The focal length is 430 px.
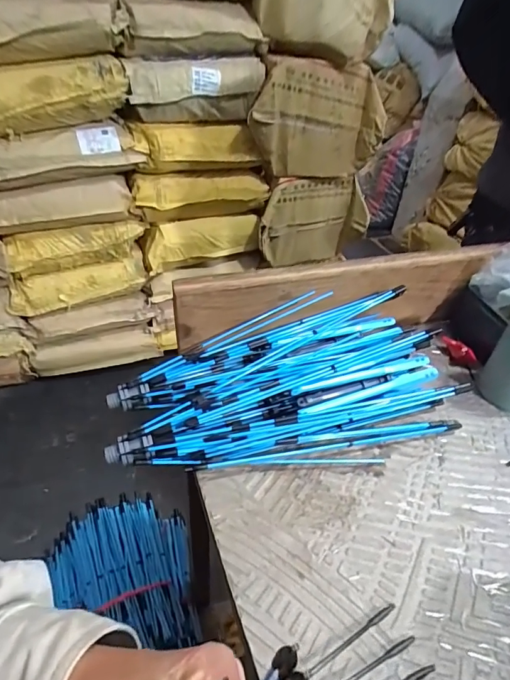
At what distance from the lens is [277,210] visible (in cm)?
135.7

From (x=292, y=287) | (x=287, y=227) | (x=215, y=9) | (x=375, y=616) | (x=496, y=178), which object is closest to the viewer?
(x=375, y=616)

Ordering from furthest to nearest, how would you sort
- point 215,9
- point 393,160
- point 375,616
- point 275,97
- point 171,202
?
point 393,160, point 171,202, point 275,97, point 215,9, point 375,616

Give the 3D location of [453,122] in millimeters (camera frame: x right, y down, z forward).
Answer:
(902, -985, 1937)

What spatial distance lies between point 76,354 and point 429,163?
1.833 metres

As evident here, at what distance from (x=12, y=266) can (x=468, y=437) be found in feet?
4.020

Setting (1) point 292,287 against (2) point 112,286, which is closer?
(1) point 292,287

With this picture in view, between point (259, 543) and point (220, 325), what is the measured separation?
21.0 centimetres

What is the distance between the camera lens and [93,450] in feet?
4.008

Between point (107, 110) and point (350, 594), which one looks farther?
point (107, 110)

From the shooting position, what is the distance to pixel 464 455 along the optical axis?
0.396 meters

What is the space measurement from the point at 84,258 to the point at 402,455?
3.785 feet

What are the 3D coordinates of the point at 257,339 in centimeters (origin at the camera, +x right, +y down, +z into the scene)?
(0.3, -0.1, 42.0)

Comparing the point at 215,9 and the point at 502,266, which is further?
the point at 215,9

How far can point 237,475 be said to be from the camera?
35.8 cm

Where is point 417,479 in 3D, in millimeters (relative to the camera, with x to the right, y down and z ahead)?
(141, 121, 369)

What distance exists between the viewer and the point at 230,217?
137.5cm

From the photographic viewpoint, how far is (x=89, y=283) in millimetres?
1313

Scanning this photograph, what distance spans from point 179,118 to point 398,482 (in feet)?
3.708

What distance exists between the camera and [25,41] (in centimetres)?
90.8

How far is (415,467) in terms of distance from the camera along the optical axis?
0.379 m

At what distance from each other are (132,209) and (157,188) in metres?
0.097

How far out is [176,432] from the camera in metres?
0.345
